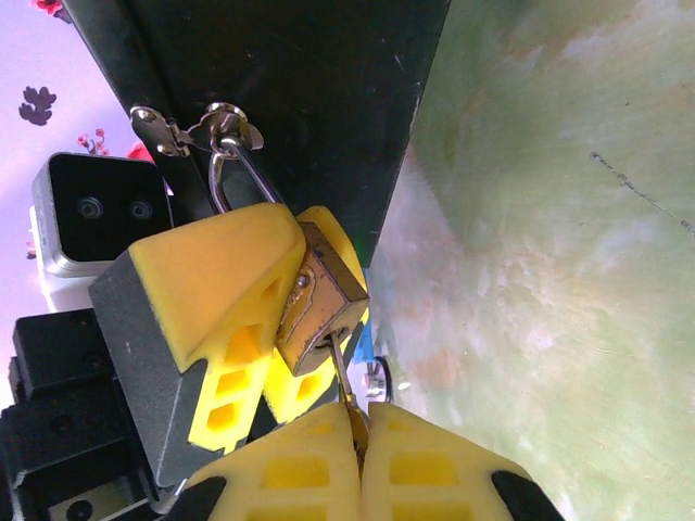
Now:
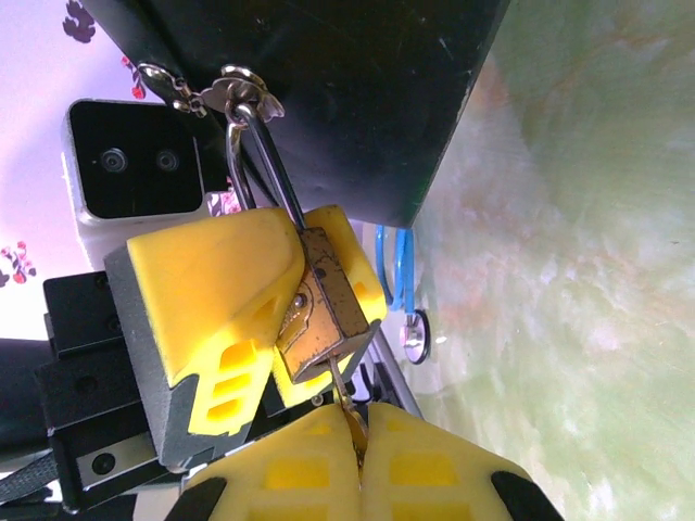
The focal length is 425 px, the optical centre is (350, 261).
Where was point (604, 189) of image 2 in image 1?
[516, 190]
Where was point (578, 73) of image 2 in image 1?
[481, 92]
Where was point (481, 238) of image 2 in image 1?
[424, 267]
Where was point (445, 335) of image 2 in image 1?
[406, 380]
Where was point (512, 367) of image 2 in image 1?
[465, 393]
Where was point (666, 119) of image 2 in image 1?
[553, 113]
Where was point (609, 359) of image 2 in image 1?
[547, 359]
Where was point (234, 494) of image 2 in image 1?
on the gripper
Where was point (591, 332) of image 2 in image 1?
[527, 335]
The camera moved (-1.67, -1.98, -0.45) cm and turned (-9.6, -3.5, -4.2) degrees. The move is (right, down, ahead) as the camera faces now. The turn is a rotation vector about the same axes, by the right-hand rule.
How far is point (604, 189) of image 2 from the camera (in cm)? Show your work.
Match in image 1: (516, 190)
Lens distortion: small
With the camera's turn undone = (516, 190) rotated by (9.6, 3.5, 4.2) degrees = (562, 125)
Parallax in y = 125 - 189 = -64 px
Pixels from centre = 125 - 261 = -136 px
Depth = (focal length · move down - pixels from centre · move ahead) / parallax = (425 · (-1.98) - (-136) · (-0.45)) / (-64) = (-841.5 - 61.2) / (-64) = -902.7 / (-64) = 14.1 cm
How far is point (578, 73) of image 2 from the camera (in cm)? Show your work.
Match in image 1: (481, 92)
Lens distortion: small
With the camera's turn undone = (481, 92) rotated by (9.6, 3.5, 4.2) degrees = (539, 10)
Parallax in y = 10 - 73 = -63 px
Pixels from centre = 10 - 261 = -251 px
Depth = (focal length · move down - pixels from centre · move ahead) / parallax = (425 · (-1.98) - (-251) · (-0.45)) / (-63) = (-841.5 - 112.95) / (-63) = -954.45 / (-63) = 15.2 cm
